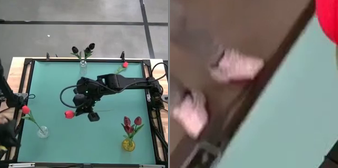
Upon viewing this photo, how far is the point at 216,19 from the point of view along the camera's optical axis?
5.823 feet

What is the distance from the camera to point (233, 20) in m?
1.728

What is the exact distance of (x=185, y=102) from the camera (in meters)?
1.356

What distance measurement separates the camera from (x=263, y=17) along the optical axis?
1.666 m

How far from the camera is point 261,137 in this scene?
0.456 m

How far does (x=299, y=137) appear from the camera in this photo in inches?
17.15

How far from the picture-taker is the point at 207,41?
1272 mm

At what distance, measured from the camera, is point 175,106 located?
1.330m

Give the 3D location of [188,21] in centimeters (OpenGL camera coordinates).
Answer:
(-18.6, 18.8, -116.7)

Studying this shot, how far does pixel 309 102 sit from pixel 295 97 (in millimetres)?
21

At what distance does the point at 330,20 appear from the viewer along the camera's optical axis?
0.277ft

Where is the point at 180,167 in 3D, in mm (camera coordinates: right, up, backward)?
(-73, -88, -423)

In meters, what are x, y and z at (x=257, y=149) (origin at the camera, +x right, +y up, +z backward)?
(0.006, -0.078, -0.451)

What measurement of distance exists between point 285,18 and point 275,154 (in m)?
1.241
